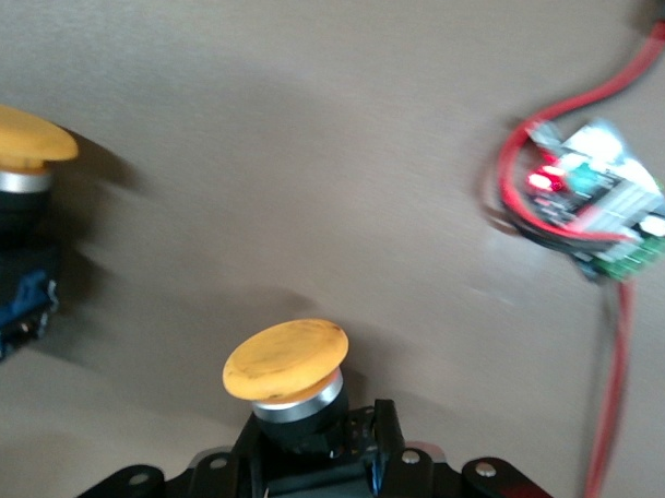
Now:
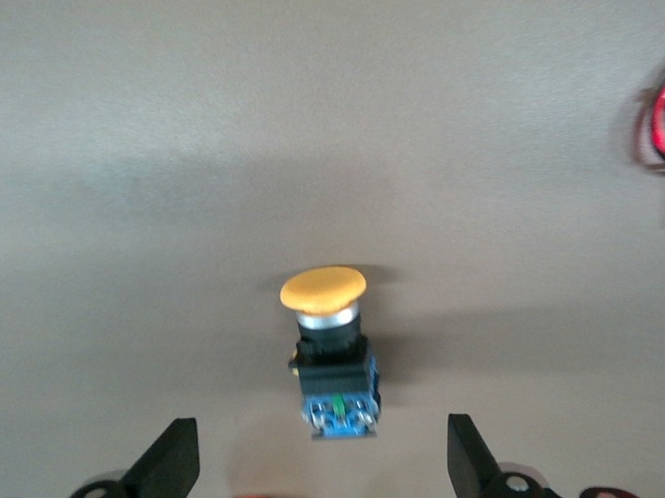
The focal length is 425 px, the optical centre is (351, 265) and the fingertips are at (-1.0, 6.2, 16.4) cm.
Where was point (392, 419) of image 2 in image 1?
[51, 375]
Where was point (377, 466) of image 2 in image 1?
out of view
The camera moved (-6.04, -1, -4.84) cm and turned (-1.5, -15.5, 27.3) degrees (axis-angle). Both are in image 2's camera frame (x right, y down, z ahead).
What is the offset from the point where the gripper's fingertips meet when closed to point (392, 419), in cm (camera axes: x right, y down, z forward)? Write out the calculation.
Match in image 1: (51, 375)
Lens distortion: small
With the camera's turn undone = (51, 375) rotated by (1.5, 15.5, -27.3) degrees = (264, 436)
Disparity in x = 264 − 392 = -128 px
Pixels from centre = 264 − 351 = -87 px
Depth = (focal length × move right − pixels from centre × move ahead) ÷ disparity = (425 × (-6.04) − (-87) × (-4.84)) ÷ (-128) = (-2567 − 421.08) ÷ (-128) = -2988.08 ÷ (-128) = 23.3 cm
Right of the camera = (x − centre x) × depth ÷ focal length = (392 − 351) × 23.3 ÷ 425 = 2.2 cm
Down from the camera = (y − centre y) × depth ÷ focal length = (419 − 265) × 23.3 ÷ 425 = 8.4 cm
Offset = (right, down, depth) − fingertips = (2.2, 8.4, 23.3) − (-1.0, 6.2, 16.4) = (3.2, 2.2, 6.9) cm
Is that point where the fingertips would close? no
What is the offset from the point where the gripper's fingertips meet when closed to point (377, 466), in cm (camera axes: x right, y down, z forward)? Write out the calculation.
Match in image 1: out of view, so can't triangulate
Depth by eye ≈ 23.7 cm
Right of the camera = (x − centre x) × depth ÷ focal length = (377 − 351) × 23.7 ÷ 425 = 1.4 cm
Down from the camera = (y − centre y) × depth ÷ focal length = (466 − 265) × 23.7 ÷ 425 = 11.2 cm
Offset = (right, down, depth) − fingertips = (1.4, 11.2, 23.7) − (-1.0, 6.2, 16.4) = (2.4, 5.0, 7.3) cm
Is that point where the fingertips would close? no
